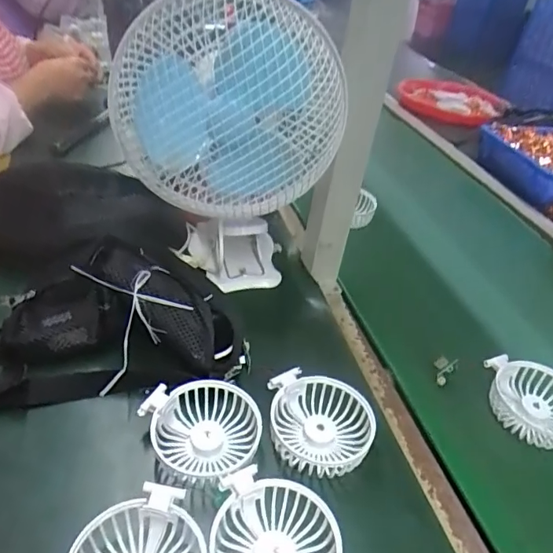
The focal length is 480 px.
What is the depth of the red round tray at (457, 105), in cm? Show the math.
Edges: (396, 89), (502, 111)
True size ≈ 28.6 cm
Size in the image = sqrt((502 - 396)^2 + (111 - 89)^2) = 108 px
Distance from the camera = focal length * true size / size in the image = 480 * 28.6 / 108 = 127.1 cm
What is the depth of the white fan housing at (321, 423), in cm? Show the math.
Edges: (321, 376), (321, 477)
True size ≈ 9.0 cm
Size in the image = 477 - 376 = 101 px
Distance from the camera = focal length * true size / size in the image = 480 * 9.0 / 101 = 42.8 cm
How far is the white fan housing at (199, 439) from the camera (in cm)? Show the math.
Edges: (136, 413), (261, 413)
True size ≈ 10.5 cm
Size in the image = 261 - 136 = 125 px
Distance from the camera = focal length * true size / size in the image = 480 * 10.5 / 125 = 40.3 cm
